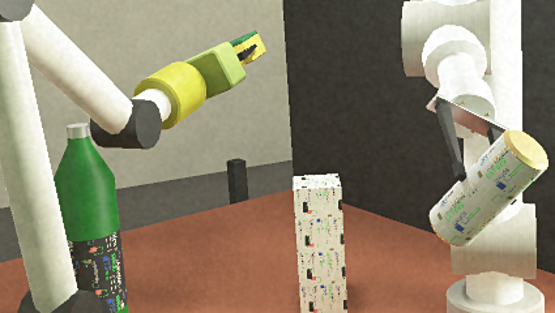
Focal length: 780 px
Operator: Range to the bottle at <93, 228>? Reply in plain English.
Robot: Measured from the camera, the bottle at <93, 228> is 108.8 cm away.
Operator: Could you check which is nearer to the camera, the surface at <157, 132> or the can at <489, 188>? Reply in plain English.
Robot: Out of the surface at <157, 132> and the can at <489, 188>, closest to the camera is the can at <489, 188>.
Operator: Give an estimate of the distance between the bottle at <93, 228> and the can at <489, 188>. Reply in plain English.
Robot: The vector from the bottle at <93, 228> to the can at <489, 188> has a length of 56.6 cm.
Operator: What distance separates the surface at <62, 81> from the camera? Reply in plain English.
Robot: Measured from the camera, the surface at <62, 81> is 83.1 cm away.
